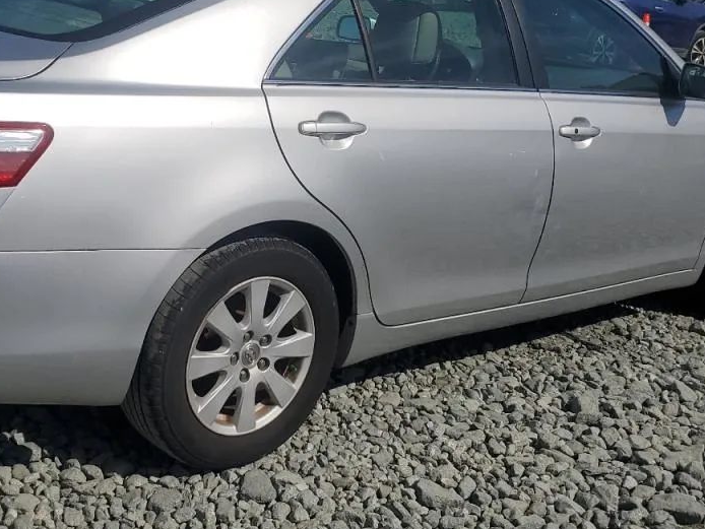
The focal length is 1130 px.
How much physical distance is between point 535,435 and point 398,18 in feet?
4.93

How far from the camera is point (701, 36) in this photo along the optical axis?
1854 centimetres

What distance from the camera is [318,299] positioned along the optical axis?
3.47m

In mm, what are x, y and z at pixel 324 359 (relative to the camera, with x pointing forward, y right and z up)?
(3574, -89, -298)

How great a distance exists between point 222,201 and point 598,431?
1.74m

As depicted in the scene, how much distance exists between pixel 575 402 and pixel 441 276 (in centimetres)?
79

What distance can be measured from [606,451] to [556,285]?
69 centimetres

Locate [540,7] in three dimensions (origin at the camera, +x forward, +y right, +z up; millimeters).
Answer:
(4305, 708, 969)

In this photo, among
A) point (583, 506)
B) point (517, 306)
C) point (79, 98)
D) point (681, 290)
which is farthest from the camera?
point (681, 290)

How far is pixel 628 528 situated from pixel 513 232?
1090 millimetres

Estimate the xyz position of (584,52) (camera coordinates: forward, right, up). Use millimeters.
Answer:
(4482, 903, 830)

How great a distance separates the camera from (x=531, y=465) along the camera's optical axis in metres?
3.78

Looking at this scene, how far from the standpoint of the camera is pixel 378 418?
399 centimetres

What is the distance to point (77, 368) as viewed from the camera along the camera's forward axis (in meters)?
3.03

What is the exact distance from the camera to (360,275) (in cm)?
359

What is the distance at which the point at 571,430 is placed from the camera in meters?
4.07

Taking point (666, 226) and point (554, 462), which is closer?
point (554, 462)

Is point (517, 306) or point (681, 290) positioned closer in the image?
point (517, 306)

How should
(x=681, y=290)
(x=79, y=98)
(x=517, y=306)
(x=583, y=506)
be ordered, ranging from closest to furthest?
1. (x=79, y=98)
2. (x=583, y=506)
3. (x=517, y=306)
4. (x=681, y=290)

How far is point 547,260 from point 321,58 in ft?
4.13

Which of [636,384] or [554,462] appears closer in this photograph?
[554,462]

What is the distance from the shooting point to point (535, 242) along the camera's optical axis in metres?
4.15

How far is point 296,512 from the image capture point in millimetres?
3342
